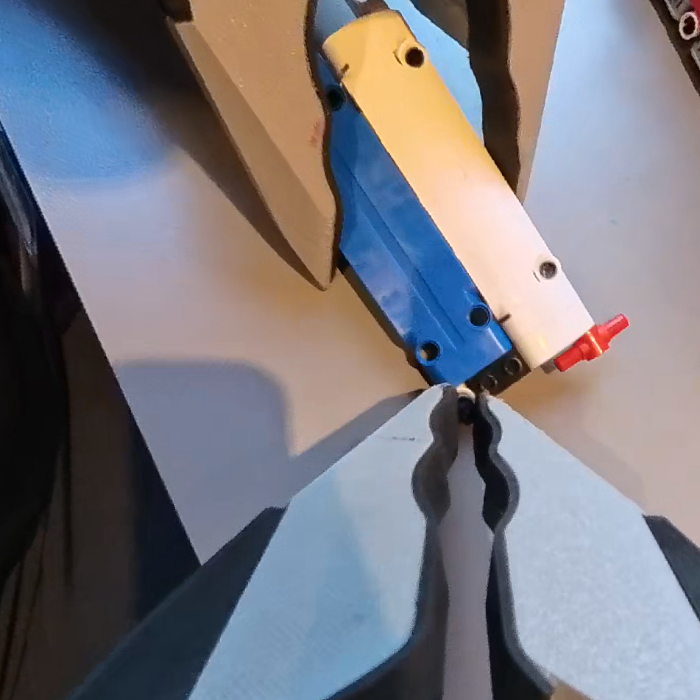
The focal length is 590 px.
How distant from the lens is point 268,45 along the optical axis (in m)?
0.131

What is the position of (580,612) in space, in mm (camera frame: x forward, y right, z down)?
(68, 30, 34)

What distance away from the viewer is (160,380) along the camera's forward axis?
0.534ft

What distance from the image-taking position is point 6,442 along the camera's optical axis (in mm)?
201

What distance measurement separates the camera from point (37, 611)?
220 mm

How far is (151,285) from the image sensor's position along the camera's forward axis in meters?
0.170

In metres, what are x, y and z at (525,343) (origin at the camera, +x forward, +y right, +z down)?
(0.157, 0.049, 0.000)

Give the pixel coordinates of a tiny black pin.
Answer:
(464,413)

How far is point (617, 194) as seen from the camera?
0.632 ft

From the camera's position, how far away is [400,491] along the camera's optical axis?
9.8 cm

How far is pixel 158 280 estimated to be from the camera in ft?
0.560
